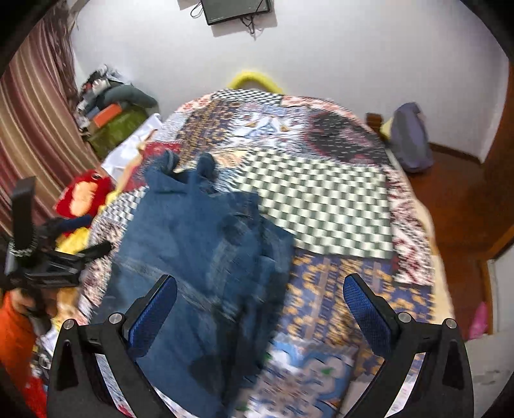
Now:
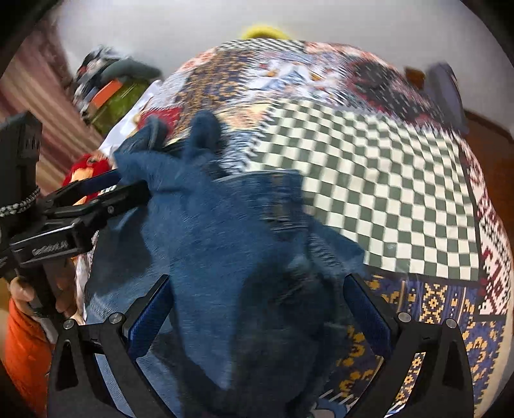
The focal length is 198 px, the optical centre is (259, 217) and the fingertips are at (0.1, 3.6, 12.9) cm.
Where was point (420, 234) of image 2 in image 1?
[340, 231]
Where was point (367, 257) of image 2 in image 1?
[300, 244]
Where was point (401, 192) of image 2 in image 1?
[329, 207]
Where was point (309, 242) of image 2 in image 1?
[261, 228]
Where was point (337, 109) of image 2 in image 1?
[292, 155]
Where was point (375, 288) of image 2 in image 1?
[305, 261]
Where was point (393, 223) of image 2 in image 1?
[320, 226]
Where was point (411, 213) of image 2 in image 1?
[334, 219]
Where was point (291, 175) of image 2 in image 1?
[254, 193]
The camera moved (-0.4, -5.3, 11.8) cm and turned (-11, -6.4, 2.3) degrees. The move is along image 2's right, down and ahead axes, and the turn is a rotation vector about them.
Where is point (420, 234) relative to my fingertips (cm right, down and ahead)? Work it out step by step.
Match in image 1: (340, 231)
Lens distortion: too large to triangulate
Depth by eye ~ 14.3 cm
Right of the camera ~ 15.5 cm
Down from the camera ~ 1.7 cm
From the fingertips = (right, down, depth) - fingertips = (15.5, 1.7, 14.3) - (0.1, 3.6, 12.9) = (15.4, -1.9, 1.4) cm
Between the fingers? no
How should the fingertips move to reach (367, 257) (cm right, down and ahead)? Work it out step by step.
Match in image 1: (300, 244)
Lens distortion: too large to triangulate
Depth by eye ~ 15.6 cm
Right of the camera ~ 9.7 cm
Down from the camera ~ 3.6 cm
From the fingertips = (right, down, depth) - fingertips = (9.7, 3.6, 15.6) - (0.1, 3.6, 12.9) = (9.6, 0.0, 2.7) cm
Between the fingers? no
